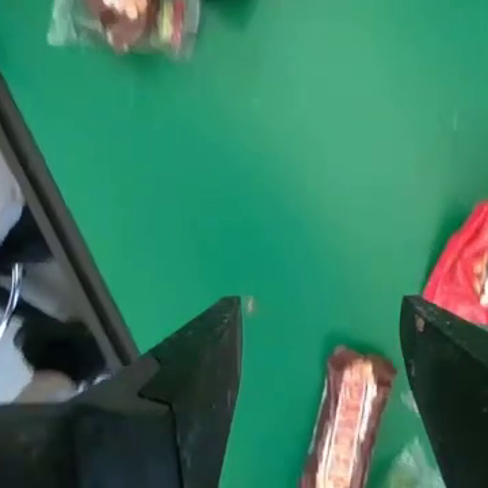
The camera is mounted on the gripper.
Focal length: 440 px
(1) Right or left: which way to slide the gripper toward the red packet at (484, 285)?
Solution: right
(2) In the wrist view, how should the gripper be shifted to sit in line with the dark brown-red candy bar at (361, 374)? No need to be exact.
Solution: right: 3 cm, then down: 10 cm
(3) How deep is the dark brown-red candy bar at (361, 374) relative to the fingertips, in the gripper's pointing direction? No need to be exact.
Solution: 11 cm
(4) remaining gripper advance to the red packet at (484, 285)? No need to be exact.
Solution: 13 cm
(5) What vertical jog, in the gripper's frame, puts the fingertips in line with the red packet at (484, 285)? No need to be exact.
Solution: down: 5 cm
